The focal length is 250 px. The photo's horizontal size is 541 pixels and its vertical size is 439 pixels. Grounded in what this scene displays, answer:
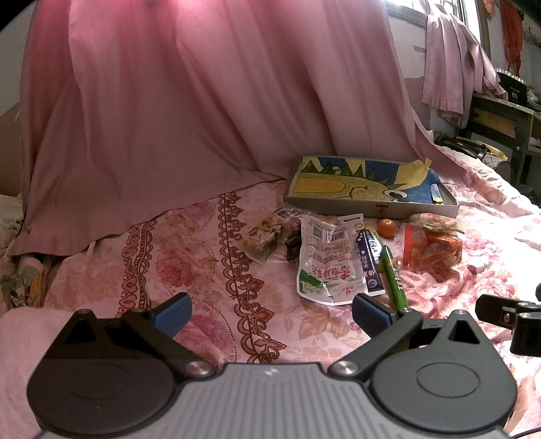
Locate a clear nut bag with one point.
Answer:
[265,233]

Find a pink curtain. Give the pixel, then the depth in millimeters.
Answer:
(186, 101), 514 millimeters

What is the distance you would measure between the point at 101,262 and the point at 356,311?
16.34 inches

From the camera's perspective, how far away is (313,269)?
1.096 feet

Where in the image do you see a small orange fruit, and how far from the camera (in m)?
(386, 226), 0.394 m

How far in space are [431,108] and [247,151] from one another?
0.769 meters

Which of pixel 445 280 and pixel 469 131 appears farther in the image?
pixel 469 131

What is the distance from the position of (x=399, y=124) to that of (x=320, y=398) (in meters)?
0.713

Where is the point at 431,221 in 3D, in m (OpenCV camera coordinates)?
(0.240, -0.020, 0.323)

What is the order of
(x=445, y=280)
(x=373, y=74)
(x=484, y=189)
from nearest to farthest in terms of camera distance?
(x=445, y=280) → (x=484, y=189) → (x=373, y=74)

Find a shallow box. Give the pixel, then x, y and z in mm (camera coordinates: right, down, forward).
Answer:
(370,206), at (177, -52, 426)

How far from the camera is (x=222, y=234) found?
1.403 ft

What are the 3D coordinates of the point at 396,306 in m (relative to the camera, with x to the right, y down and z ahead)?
(0.154, 0.089, 0.275)

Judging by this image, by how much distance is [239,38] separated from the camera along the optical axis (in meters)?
0.451

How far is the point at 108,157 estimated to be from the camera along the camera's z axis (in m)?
0.465

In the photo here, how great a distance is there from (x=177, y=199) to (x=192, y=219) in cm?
8.2

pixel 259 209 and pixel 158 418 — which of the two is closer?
pixel 158 418

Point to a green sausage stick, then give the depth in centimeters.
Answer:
(394,274), 30.2 centimeters

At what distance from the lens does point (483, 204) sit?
437 mm

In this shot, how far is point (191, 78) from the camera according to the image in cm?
46.7

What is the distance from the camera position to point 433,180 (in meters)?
0.507

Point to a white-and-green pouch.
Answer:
[325, 259]

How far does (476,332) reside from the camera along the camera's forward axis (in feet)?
0.207
